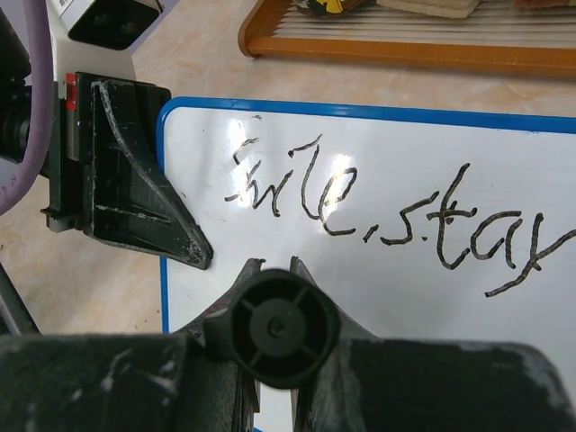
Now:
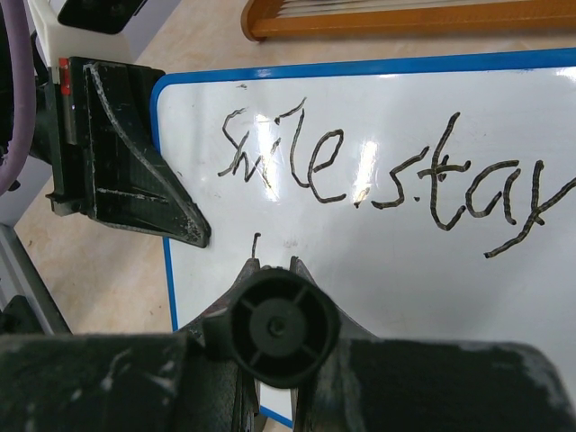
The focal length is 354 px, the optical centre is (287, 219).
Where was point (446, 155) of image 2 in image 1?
[455, 201]
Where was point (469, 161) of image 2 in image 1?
[475, 208]
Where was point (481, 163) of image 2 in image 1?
[486, 211]
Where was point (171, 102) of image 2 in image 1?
[179, 124]
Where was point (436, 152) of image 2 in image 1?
[446, 197]
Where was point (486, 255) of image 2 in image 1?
[486, 294]
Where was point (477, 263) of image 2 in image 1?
[477, 301]
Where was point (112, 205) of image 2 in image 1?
[109, 222]
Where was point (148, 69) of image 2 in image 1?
[155, 87]
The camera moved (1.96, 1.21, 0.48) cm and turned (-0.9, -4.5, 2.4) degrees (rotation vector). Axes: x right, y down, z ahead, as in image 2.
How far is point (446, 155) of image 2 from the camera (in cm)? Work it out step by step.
In image 1: (455, 201)
Lens distortion: small
Corrected for the turn = (455, 201) rotated by (0.9, 4.5, -2.4) degrees = (490, 187)
Shift in x = 490 - 446 = 44 px
Pixels from centre = 490 - 287 = 203 px
Depth = (focal length * move right - pixels from centre * move ahead) / shift = (354 * 1.96 - 203 * 0.48) / 44 = (693.84 - 97.44) / 44 = 596.4 / 44 = 13.6 cm
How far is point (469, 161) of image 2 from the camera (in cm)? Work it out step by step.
In image 1: (475, 208)
Lens distortion: small
Corrected for the turn = (475, 208) rotated by (0.9, 4.5, -2.4) degrees = (512, 193)
Shift in x = 512 - 469 = 43 px
Pixels from centre = 512 - 287 = 225 px
Depth = (focal length * move right - pixels from centre * move ahead) / shift = (354 * 1.96 - 225 * 0.48) / 43 = (693.84 - 108) / 43 = 585.84 / 43 = 13.6 cm
